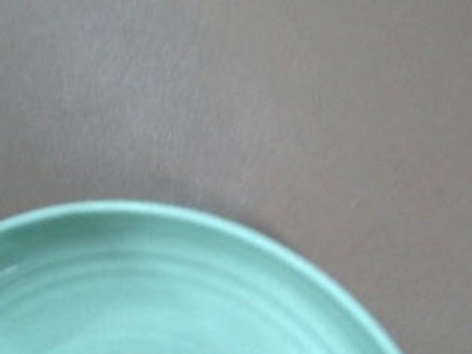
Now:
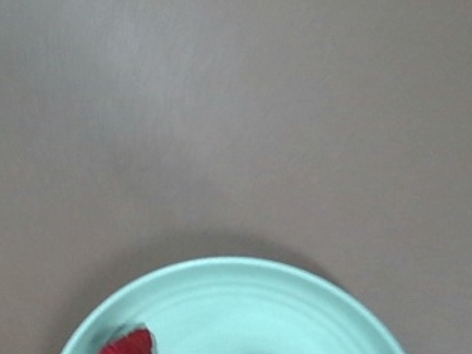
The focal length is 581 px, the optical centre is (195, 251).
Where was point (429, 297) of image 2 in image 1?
[449, 276]
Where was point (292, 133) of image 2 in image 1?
[218, 22]
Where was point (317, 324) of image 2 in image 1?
[262, 322]
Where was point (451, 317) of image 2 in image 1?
out of view
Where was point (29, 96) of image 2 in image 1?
out of view
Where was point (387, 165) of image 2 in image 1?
[370, 63]
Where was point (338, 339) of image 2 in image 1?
[297, 346]
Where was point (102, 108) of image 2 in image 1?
out of view
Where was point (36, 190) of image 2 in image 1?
out of view
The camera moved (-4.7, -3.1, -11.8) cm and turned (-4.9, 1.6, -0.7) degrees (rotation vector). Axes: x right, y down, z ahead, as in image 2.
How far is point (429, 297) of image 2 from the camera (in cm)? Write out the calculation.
In image 1: (449, 276)
Lens distortion: small
Without the rotation = (449, 276) rotated by (4.9, -1.6, 0.7) degrees = (430, 229)
Shift in y = 229 - 297 = -68 px
Pixels from centre = 229 - 251 = -22 px
Depth = (focal length * move down - pixels from centre * move ahead) / shift = (581 * (-3.1) - (-22) * (-11.8)) / (-68) = (-1801.1 - 259.6) / (-68) = -2060.7 / (-68) = 30.3 cm
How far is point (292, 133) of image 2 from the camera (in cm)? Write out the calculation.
In image 1: (218, 22)
Lens distortion: small
Without the rotation = (218, 22) rotated by (4.9, -1.6, 0.7) degrees = (206, -37)
Shift in y = -37 - 133 = -170 px
Pixels from centre = -37 - 251 = -288 px
Depth = (focal length * move down - pixels from centre * move ahead) / shift = (581 * (-3.1) - (-288) * (-11.8)) / (-170) = (-1801.1 - 3398.4) / (-170) = -5199.5 / (-170) = 30.6 cm
